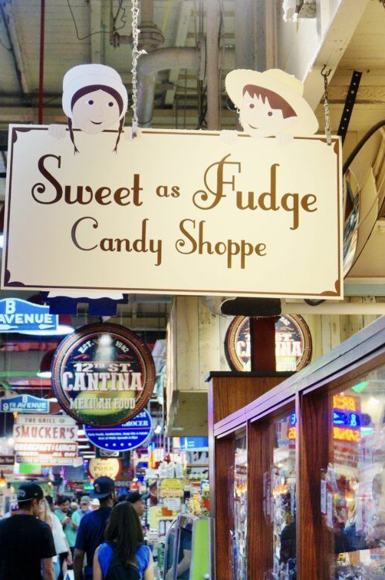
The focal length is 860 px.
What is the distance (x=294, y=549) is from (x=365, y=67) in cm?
207

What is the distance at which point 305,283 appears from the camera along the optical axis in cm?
334

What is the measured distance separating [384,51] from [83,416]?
17.4 ft

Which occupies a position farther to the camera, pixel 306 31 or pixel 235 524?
pixel 235 524

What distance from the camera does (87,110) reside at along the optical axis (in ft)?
11.4

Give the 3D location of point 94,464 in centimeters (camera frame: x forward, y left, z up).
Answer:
(1849, 208, -371)

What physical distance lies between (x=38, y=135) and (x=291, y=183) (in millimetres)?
1045

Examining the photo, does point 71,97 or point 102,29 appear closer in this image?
point 71,97

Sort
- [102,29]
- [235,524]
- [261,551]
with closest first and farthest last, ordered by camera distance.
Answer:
[261,551]
[235,524]
[102,29]

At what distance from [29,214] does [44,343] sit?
17.2 meters

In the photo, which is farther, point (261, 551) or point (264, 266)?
point (261, 551)

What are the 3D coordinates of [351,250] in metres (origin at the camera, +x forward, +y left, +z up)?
(4.73, -0.88, 0.22)

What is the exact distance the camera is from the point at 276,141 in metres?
3.48

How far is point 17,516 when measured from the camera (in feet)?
21.1

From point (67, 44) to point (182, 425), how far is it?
5.07 metres

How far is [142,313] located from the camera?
18.5 m

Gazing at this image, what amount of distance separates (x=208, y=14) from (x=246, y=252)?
257cm

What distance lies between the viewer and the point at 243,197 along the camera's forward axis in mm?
3408

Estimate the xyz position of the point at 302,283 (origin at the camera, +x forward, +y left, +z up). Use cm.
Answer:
(334, -43, 2)

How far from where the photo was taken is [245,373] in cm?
601

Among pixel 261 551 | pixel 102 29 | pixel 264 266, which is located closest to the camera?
pixel 264 266

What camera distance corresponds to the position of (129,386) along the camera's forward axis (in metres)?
8.34

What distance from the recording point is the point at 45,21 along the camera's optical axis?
7.80 metres
